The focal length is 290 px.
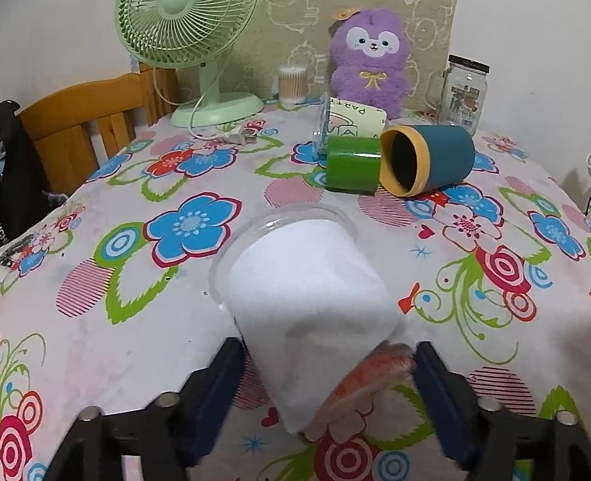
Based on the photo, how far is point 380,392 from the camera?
0.413ft

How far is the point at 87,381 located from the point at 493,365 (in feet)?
0.790

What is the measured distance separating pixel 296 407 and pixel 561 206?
41.5 cm

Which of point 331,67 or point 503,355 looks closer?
point 503,355

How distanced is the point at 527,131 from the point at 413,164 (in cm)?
52.3

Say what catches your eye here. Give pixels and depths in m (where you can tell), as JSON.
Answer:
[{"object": "clear printed cup", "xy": [352, 120]}, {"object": "white sleeve", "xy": [304, 286], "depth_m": 0.096}, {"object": "green fan", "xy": [186, 20]}, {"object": "floral tablecloth", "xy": [133, 338], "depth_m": 0.152}, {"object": "purple plush", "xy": [371, 63], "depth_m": 0.409}, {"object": "glass jar", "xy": [463, 91]}]

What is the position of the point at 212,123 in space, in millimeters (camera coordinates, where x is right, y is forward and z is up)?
(-139, 438, 191)

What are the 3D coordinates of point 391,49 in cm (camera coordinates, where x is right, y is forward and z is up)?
(15.1, 40.2, 33.1)

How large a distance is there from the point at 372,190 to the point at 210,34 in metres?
0.318

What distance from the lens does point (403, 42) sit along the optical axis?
404mm

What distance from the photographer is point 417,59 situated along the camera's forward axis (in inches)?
18.33

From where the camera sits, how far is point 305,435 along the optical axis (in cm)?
11.2

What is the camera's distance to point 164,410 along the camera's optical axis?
67mm

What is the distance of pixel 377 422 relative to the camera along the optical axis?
11.4cm

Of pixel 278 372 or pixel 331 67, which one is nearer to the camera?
pixel 278 372

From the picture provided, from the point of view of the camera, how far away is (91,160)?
653 mm

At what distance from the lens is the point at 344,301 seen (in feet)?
0.303

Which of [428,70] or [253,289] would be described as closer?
[253,289]
